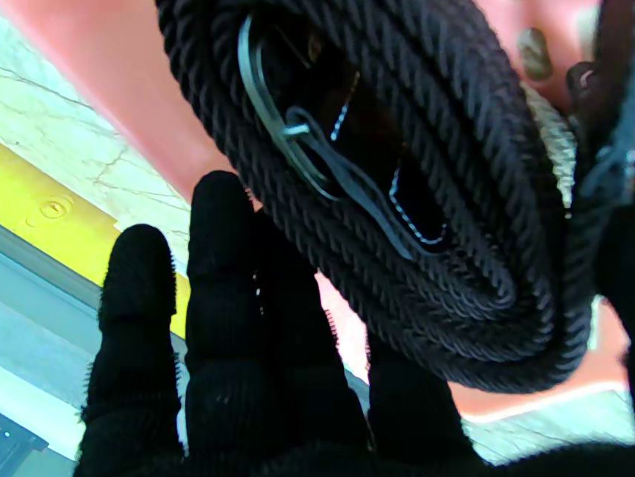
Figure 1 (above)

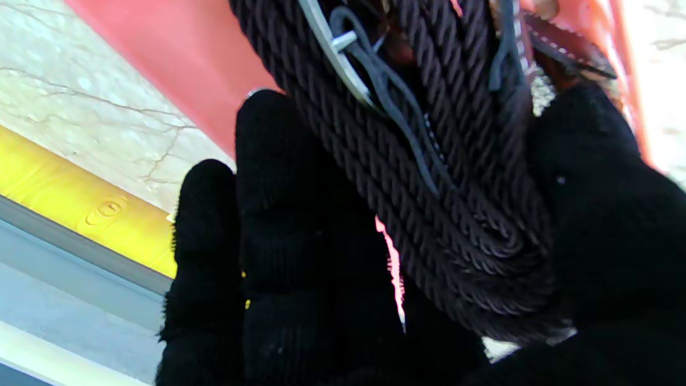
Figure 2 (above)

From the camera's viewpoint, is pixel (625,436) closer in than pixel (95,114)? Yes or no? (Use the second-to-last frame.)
no

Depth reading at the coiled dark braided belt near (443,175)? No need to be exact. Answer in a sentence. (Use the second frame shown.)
It's 8 cm away.

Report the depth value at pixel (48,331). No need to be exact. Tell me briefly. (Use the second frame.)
Somewhere near 29 cm.

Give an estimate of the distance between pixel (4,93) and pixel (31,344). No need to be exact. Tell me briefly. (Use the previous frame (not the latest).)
Close to 19 cm.

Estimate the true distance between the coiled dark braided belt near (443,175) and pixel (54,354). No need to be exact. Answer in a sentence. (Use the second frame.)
The distance is about 35 cm.

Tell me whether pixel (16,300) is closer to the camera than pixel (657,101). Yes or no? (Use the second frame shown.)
no

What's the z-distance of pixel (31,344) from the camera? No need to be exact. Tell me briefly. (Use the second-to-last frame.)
Somewhere near 31 cm.

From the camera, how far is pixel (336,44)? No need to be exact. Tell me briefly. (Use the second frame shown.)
About 7 cm from the camera.

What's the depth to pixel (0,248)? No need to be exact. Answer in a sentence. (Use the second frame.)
I'd estimate 30 cm.

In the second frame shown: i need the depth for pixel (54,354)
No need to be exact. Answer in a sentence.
Pixel (54,354) sits about 28 cm away.

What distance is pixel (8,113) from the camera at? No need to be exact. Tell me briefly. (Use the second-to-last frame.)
31 cm or so.

